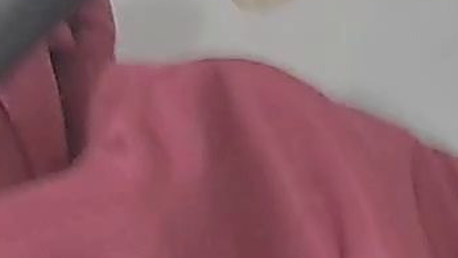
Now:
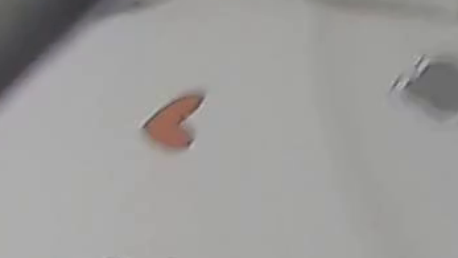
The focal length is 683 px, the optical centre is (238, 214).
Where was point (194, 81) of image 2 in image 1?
out of view
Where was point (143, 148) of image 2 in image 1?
out of view
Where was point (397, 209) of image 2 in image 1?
out of view
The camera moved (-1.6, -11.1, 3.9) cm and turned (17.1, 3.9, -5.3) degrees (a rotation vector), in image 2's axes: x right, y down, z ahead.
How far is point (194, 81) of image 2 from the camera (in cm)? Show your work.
Same point in image 1: out of view, so can't triangulate
Depth ≈ 37.0 cm
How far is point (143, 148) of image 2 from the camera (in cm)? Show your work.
Same point in image 1: out of view, so can't triangulate
Depth ≈ 34.7 cm
